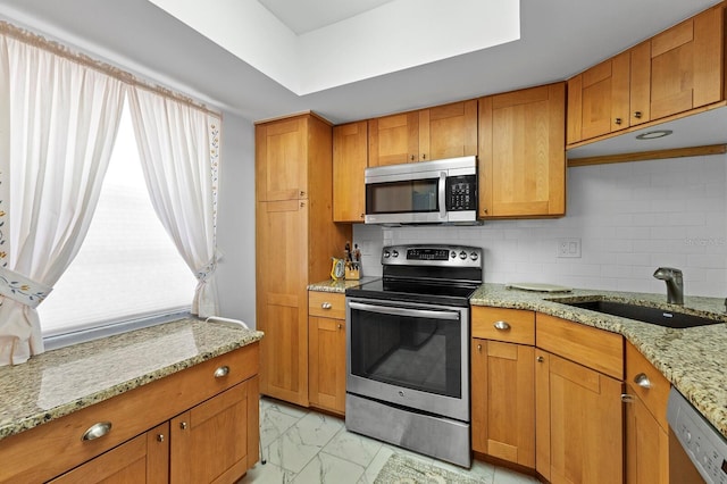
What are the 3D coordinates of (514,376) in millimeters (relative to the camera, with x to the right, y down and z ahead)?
(808, 723, 1736)

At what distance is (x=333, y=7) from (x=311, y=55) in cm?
29

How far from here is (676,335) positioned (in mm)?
1131

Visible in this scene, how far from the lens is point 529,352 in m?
1.70

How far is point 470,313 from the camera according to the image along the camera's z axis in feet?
6.00

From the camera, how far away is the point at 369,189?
2379 mm

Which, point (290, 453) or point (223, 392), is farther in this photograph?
point (290, 453)

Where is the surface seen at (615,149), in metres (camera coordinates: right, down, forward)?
(1.46, -0.54, 1.87)

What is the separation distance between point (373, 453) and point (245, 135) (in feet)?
7.77

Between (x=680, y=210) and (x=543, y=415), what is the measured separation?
1.39 m

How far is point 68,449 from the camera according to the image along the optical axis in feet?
3.27

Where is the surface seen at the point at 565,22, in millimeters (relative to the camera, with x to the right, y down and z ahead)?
(853, -930, 1367)

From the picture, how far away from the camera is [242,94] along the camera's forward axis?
80.7 inches

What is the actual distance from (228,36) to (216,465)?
2025mm

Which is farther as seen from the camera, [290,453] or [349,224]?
[349,224]

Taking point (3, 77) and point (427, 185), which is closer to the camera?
point (3, 77)

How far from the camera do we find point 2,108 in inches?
50.5

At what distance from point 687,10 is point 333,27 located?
5.39 feet

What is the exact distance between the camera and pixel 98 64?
1.60 metres

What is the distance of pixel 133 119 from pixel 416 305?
1879 mm

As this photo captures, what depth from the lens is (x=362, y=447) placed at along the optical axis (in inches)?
78.2

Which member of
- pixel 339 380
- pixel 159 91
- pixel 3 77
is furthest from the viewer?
pixel 339 380

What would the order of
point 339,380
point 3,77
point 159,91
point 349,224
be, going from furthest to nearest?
point 349,224 → point 339,380 → point 159,91 → point 3,77
